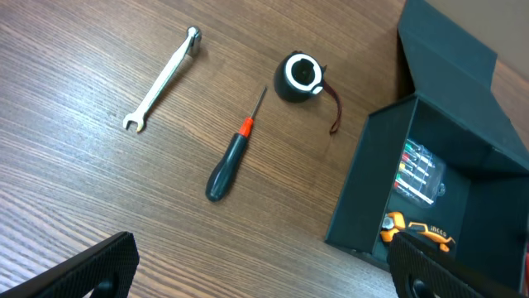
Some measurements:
the red-handled screwdriver at pixel 225,172 offset from gripper (L/R) - 4 cm to the left
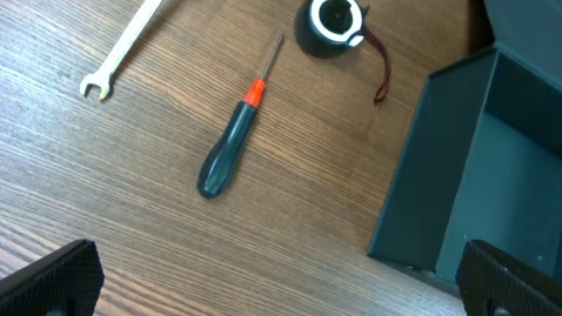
the red-handled screwdriver at pixel 220,163 offset from gripper (L/R) - 4 cm to the left
